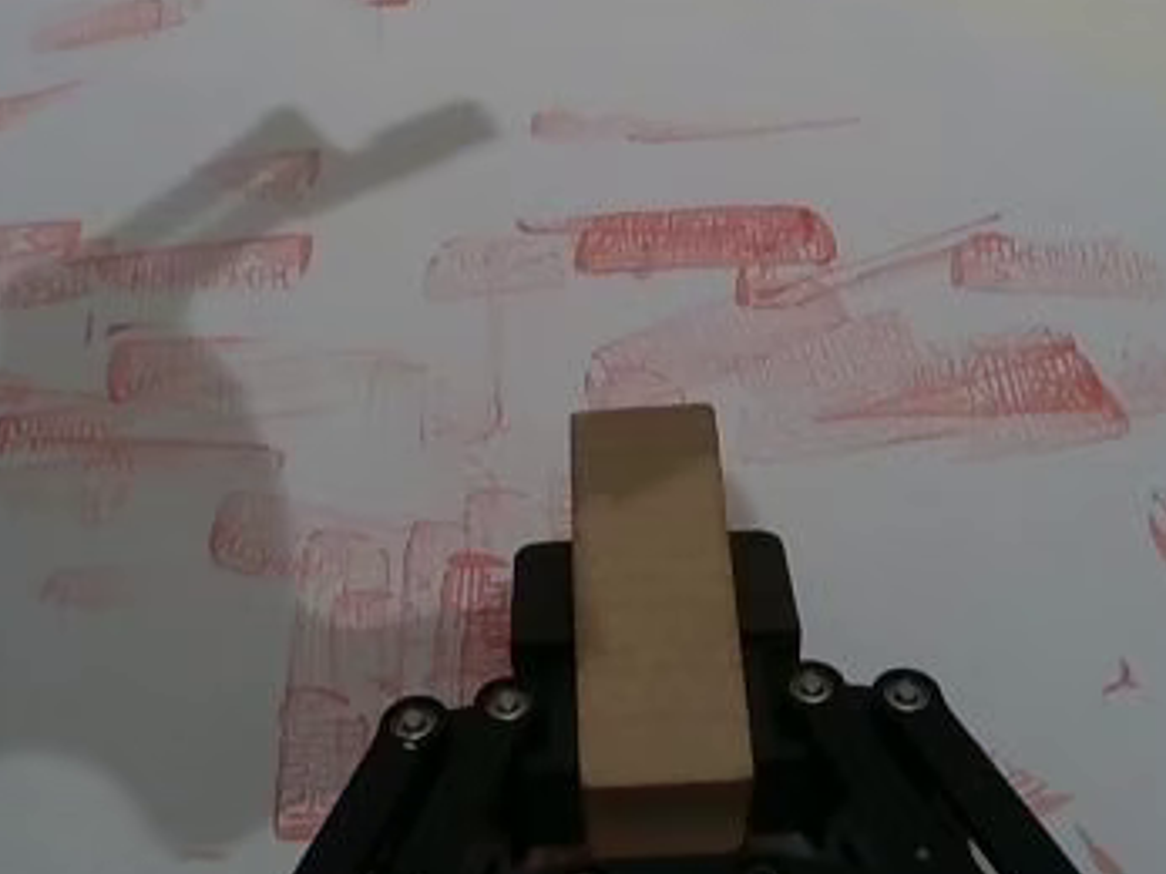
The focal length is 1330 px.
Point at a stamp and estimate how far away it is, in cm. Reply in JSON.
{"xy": [646, 515], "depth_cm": 15.3}
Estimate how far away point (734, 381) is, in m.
0.177
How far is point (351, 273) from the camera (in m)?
0.189
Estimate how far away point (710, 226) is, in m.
0.187
